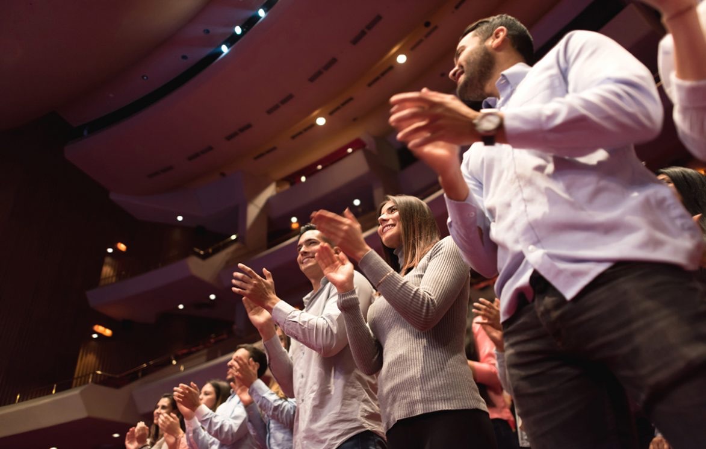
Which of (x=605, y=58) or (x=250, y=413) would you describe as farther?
(x=250, y=413)

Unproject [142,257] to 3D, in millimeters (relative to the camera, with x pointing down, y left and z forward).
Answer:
(1048, 6647, 17906)

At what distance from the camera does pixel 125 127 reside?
1500 cm

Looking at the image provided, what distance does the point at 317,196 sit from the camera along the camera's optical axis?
52.3 feet

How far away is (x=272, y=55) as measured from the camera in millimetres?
13180

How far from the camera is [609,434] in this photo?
1.13 metres

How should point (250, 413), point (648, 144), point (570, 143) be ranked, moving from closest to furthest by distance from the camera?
point (570, 143) → point (250, 413) → point (648, 144)

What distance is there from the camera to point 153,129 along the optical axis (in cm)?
1495

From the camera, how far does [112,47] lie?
14.6 meters

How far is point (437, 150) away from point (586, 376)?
0.65 m

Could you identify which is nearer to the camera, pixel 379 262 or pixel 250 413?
pixel 379 262

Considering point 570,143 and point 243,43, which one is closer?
point 570,143

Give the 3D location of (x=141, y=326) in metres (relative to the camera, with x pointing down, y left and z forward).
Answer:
(3.10, 6.44, 17.25)

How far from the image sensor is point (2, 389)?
13.0 meters

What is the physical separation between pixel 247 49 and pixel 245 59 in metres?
0.28

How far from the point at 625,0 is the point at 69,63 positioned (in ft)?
42.8

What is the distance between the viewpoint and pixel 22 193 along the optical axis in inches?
606

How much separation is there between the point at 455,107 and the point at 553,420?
0.68 m

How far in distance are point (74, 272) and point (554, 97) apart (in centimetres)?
1681

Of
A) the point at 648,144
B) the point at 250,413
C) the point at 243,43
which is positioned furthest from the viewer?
the point at 243,43

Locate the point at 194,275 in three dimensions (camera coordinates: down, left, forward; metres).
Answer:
(1.37, 4.31, 15.36)

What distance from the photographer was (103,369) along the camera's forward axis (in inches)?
618

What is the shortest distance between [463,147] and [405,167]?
4.47m
